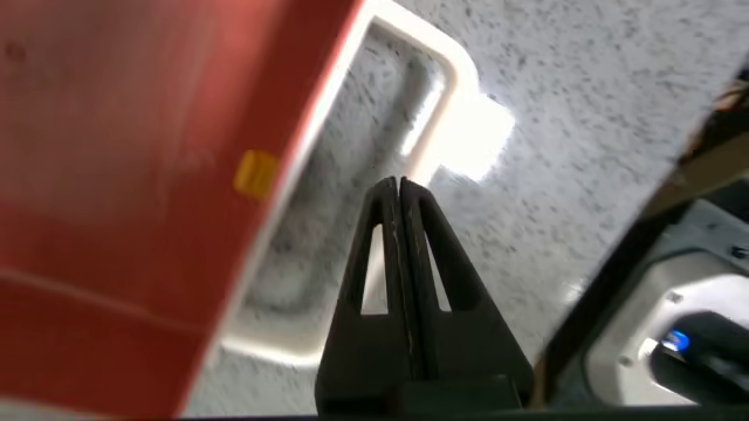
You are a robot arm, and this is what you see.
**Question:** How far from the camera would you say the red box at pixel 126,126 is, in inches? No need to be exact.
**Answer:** 6 inches

